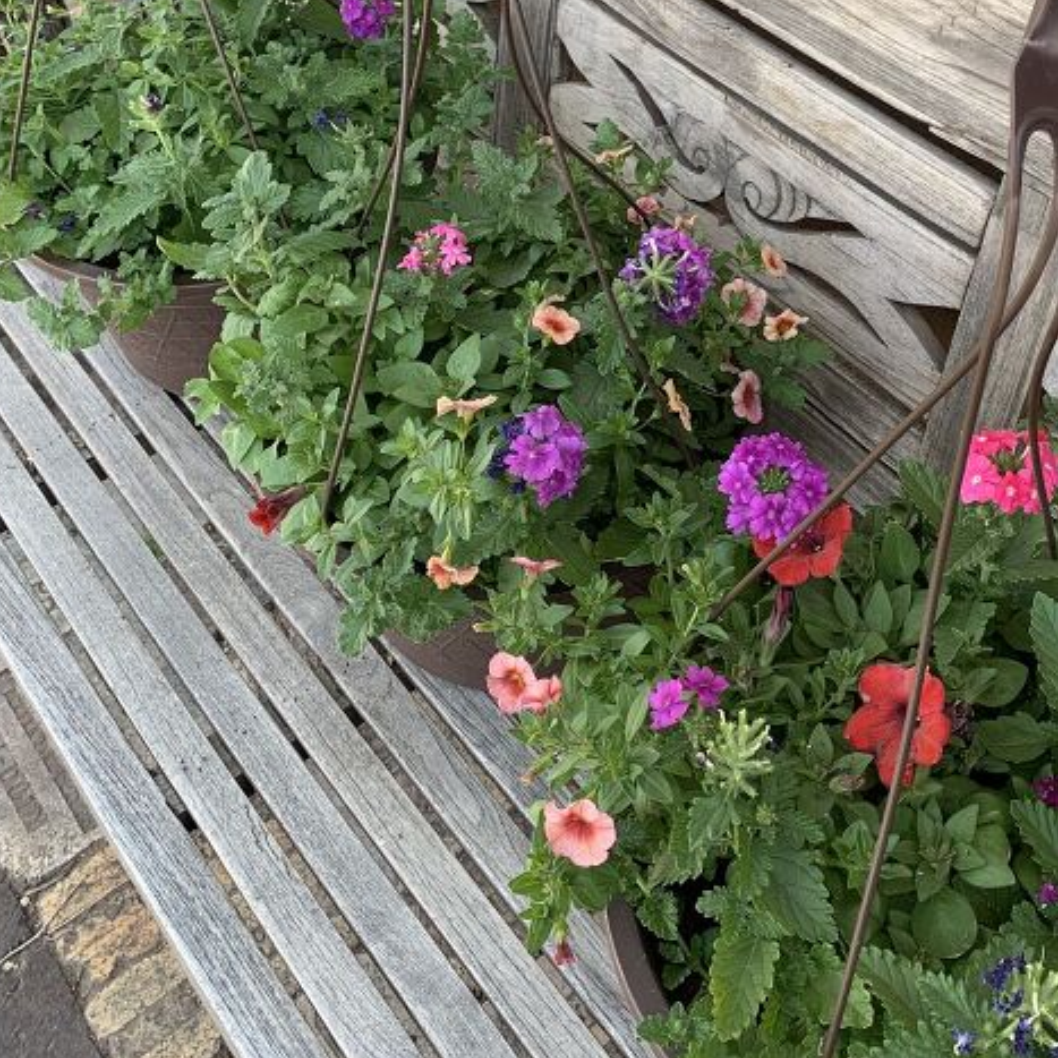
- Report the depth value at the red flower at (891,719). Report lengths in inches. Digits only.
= 34.4
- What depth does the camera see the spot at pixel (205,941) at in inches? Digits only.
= 39.0
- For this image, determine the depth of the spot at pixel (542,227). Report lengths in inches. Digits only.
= 42.8
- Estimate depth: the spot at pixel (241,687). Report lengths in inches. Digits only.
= 43.4
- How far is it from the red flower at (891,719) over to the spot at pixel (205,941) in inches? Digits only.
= 14.5
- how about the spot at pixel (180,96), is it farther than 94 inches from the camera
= No.
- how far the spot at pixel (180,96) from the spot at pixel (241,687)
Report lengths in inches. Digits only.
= 13.5
